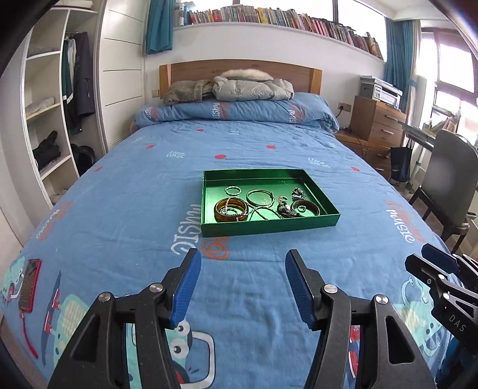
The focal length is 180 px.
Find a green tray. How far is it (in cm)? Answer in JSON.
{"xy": [269, 223], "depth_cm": 35.0}
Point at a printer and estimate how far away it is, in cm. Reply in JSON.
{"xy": [380, 92], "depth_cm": 116.7}
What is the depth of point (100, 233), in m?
0.33
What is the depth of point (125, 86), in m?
1.14
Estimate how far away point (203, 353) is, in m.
0.18
